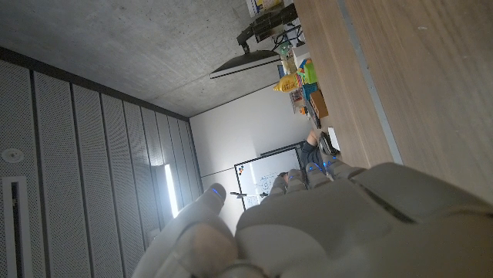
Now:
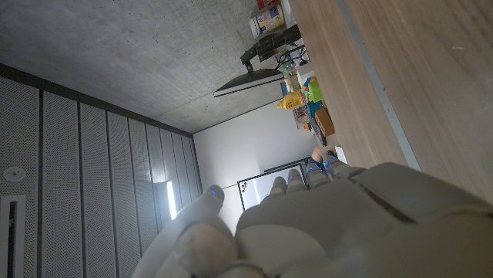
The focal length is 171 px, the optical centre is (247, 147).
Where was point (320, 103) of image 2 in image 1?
[315, 85]
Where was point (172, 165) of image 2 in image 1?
[169, 150]
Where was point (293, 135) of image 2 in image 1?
[289, 119]
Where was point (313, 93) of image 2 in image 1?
[309, 75]
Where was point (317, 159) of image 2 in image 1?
[312, 142]
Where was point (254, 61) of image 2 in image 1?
[251, 42]
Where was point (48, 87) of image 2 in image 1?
[37, 67]
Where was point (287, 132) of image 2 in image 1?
[284, 116]
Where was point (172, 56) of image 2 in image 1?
[166, 36]
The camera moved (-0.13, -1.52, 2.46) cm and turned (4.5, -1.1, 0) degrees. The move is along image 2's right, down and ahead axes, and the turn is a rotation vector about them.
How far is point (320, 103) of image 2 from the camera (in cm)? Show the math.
In image 1: (315, 85)
Lens distortion: small
Without the rotation = (315, 85) rotated by (-4.5, 1.1, 0) degrees = (317, 99)
Disparity in y = 99 - 103 = -4 px, too small to triangulate
Estimated depth ≈ 75.6 cm
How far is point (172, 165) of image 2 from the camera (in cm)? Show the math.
In image 1: (169, 150)
Lens distortion: small
Without the rotation = (169, 150) rotated by (-4.5, 1.1, 0) degrees = (173, 163)
Disparity in y = 163 - 165 = -2 px, too small to triangulate
Estimated depth ≈ 204.5 cm
